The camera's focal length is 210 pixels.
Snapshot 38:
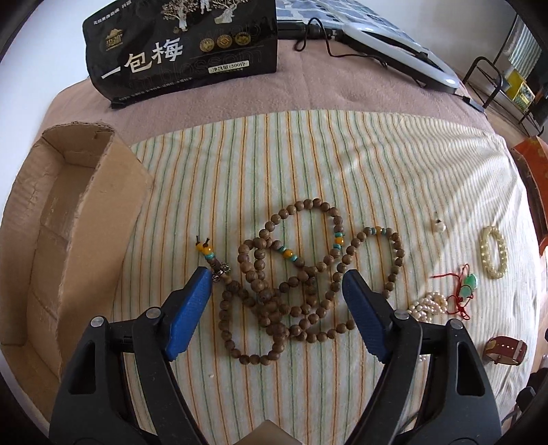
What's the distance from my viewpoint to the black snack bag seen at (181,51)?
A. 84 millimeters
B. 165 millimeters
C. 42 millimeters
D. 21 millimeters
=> B. 165 millimeters
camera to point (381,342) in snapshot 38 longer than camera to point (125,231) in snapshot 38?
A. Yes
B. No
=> B. No
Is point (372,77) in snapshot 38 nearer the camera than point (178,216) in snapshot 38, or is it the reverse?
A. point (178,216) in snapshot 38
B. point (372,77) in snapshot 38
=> A. point (178,216) in snapshot 38
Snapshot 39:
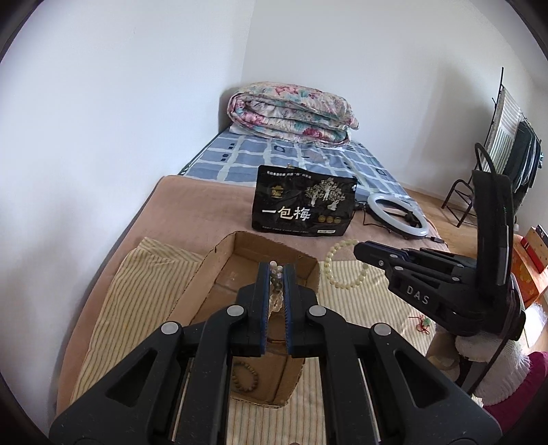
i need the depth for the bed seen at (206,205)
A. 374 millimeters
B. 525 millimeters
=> B. 525 millimeters
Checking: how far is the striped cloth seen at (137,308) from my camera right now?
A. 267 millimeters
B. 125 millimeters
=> A. 267 millimeters
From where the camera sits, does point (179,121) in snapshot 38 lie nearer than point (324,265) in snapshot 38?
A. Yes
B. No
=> B. No
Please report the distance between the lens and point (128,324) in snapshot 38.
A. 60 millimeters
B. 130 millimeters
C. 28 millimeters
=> A. 60 millimeters
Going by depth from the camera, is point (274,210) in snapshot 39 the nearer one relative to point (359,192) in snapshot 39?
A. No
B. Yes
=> B. Yes
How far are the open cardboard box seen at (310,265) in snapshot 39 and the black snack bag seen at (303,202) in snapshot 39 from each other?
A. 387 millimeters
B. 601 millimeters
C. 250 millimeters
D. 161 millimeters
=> D. 161 millimeters
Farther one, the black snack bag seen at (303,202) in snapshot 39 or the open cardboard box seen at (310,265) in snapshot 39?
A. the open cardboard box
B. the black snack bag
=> B. the black snack bag
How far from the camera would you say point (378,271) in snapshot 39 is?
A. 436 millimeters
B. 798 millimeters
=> A. 436 millimeters
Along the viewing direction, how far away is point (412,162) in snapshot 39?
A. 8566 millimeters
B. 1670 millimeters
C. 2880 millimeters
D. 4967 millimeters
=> B. 1670 millimeters
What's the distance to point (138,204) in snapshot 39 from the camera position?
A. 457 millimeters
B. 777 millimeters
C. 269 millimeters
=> A. 457 millimeters
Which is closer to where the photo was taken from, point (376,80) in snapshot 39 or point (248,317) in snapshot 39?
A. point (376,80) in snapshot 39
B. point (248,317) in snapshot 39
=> B. point (248,317) in snapshot 39
